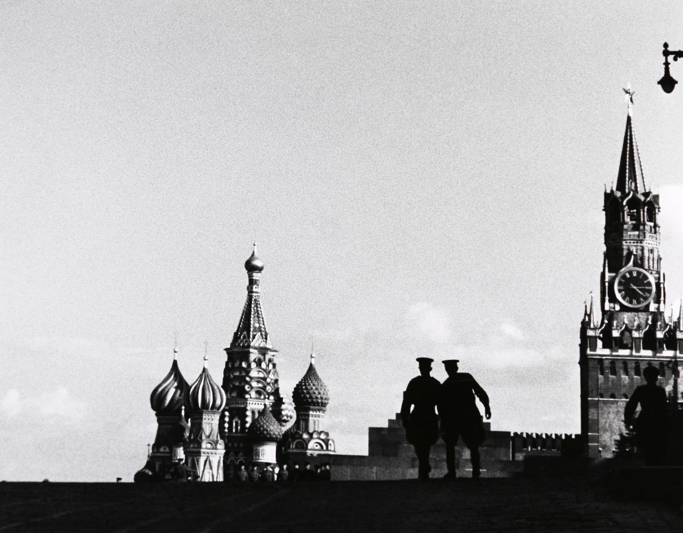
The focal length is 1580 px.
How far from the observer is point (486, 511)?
1366cm

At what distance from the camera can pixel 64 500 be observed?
1535cm

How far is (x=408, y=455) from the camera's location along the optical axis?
2711 cm

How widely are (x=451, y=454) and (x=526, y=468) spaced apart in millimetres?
7259

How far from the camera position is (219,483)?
56.2 ft

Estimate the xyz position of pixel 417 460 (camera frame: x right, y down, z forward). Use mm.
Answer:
(1282, 3281, 26609)

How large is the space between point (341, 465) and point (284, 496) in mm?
10337

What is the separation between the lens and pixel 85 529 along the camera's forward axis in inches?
515

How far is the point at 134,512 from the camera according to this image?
14328 millimetres

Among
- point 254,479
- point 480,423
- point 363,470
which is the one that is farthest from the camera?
point 254,479

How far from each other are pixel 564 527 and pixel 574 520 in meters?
0.45

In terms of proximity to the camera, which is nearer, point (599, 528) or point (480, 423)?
point (599, 528)

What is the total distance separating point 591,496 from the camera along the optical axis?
47.6 ft

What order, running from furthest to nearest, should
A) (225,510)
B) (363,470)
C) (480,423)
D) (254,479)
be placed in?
1. (254,479)
2. (363,470)
3. (480,423)
4. (225,510)

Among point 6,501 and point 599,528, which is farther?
point 6,501

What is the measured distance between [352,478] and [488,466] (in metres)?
2.53

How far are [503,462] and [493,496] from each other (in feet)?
40.6

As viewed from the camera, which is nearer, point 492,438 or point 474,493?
point 474,493

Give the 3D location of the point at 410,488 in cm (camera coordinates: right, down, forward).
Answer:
(69, 221, 1571)

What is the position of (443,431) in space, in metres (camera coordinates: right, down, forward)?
(1.23, 1.99, 19.03)

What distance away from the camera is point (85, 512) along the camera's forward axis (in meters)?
14.2

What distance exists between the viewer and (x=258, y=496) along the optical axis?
51.3 ft

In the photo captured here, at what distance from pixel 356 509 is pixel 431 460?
12.4m
